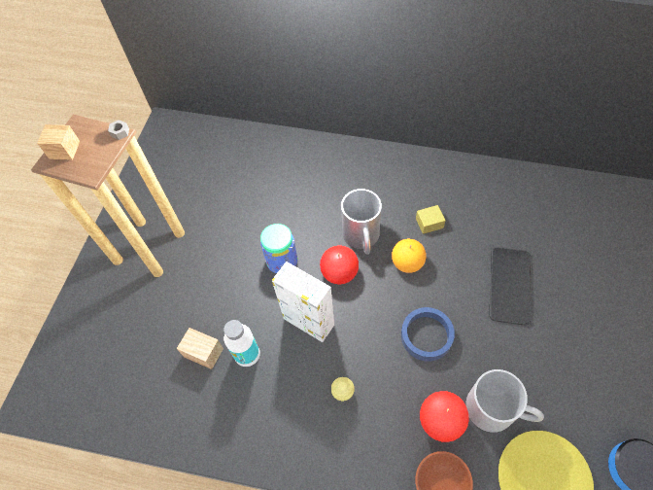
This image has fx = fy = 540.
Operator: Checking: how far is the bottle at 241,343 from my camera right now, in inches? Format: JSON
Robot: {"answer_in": 35.5}
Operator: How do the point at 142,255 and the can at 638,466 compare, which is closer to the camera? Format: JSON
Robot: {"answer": "can at 638,466"}
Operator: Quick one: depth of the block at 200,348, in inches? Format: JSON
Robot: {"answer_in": 37.7}
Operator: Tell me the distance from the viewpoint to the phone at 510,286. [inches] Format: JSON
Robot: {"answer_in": 40.4}
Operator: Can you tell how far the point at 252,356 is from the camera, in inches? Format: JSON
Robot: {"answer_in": 37.6}
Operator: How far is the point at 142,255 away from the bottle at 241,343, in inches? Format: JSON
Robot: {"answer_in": 10.4}
